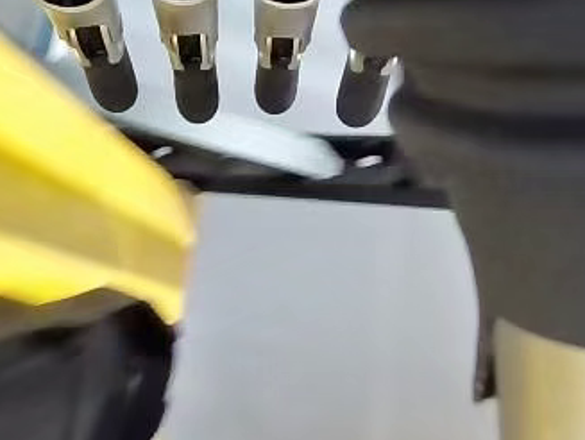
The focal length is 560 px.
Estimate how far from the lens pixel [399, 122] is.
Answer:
Roughly 7.3 centimetres.
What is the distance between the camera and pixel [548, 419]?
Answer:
The depth is 8.3 centimetres.
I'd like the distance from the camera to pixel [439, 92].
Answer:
Maybe 6.8 centimetres.
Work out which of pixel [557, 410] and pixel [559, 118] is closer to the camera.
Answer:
The closer one is pixel [559, 118].
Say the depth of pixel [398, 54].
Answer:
The depth is 6.8 centimetres.
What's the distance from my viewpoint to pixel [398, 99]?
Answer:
The camera is 7.3 centimetres from pixel [398, 99].
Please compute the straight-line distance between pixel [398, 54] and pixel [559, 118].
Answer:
It's about 1.8 centimetres.
